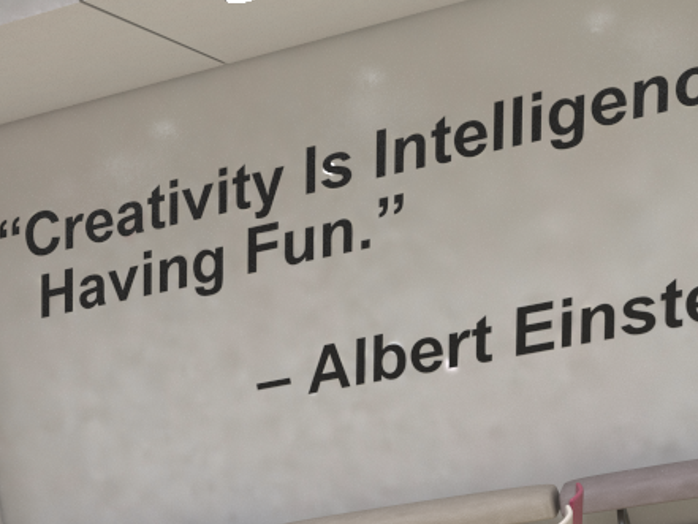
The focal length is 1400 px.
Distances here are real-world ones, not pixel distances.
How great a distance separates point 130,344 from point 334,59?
231 cm

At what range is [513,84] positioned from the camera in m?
8.76

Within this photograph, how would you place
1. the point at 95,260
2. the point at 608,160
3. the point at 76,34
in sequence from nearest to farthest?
the point at 76,34
the point at 608,160
the point at 95,260

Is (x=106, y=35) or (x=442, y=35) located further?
(x=442, y=35)

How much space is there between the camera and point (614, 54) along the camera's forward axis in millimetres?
8632

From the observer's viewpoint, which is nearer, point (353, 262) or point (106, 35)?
point (106, 35)

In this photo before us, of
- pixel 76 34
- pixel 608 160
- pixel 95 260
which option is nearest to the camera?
pixel 76 34

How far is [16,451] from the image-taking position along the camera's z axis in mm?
9513

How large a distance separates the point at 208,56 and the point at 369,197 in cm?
134

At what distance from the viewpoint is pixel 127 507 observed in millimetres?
9331

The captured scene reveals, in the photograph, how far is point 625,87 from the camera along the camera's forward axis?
861cm

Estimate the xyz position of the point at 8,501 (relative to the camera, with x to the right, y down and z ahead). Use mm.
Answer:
(-2362, 1659, 9525)

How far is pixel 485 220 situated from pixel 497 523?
1.87 metres

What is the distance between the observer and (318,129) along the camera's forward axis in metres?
9.03

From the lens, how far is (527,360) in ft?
28.7

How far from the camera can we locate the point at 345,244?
8.99 meters

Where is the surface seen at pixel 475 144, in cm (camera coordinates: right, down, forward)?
(77, -72, 881)

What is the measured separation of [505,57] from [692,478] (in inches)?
108

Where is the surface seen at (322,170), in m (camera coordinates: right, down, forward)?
(-0.18, -0.58, 9.03)

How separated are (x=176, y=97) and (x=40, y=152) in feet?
3.42

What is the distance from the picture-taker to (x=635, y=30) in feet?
28.2

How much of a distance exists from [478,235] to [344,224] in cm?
85
